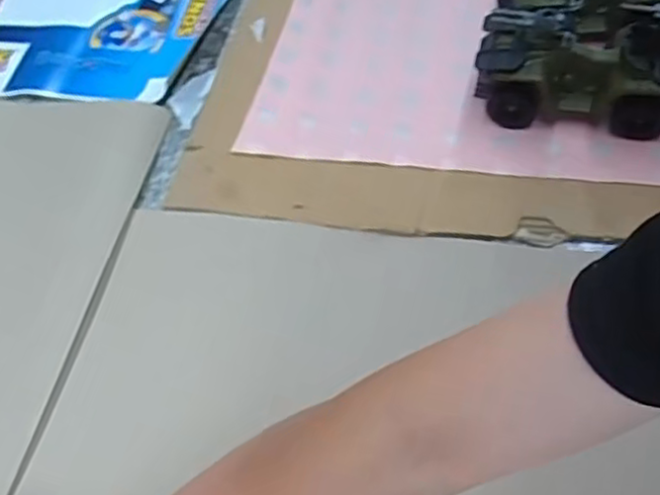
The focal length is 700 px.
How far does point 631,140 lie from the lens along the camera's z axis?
22.76 inches

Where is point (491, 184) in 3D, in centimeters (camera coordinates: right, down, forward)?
(14.0, -5.5, 59.2)

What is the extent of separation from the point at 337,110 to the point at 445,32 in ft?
0.458

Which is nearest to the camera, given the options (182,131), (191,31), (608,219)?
(608,219)

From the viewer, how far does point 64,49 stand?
763 mm

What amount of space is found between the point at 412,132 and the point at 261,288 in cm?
19.4

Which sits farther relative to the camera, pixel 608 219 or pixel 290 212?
pixel 290 212

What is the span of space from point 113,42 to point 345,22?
0.241 meters

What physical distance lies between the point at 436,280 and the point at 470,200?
0.247ft

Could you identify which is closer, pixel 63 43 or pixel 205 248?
pixel 205 248

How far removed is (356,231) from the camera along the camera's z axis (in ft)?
1.950

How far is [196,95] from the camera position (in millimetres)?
710

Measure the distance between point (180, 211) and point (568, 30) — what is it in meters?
0.359

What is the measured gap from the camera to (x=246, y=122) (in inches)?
25.99

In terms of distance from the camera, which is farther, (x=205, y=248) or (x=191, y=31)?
(x=191, y=31)

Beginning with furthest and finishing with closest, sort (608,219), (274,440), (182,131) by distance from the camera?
(182,131)
(608,219)
(274,440)

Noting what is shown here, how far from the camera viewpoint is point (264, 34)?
28.26 inches

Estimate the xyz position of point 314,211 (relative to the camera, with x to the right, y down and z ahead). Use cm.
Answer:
(-1.1, -3.1, 61.1)

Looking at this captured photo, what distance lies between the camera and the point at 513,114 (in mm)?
605

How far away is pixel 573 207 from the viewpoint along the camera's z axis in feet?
1.852

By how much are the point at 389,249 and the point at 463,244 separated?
0.064 m

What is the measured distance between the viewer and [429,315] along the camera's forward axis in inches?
23.86

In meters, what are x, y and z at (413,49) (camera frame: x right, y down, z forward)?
(0.082, -0.195, 0.680)
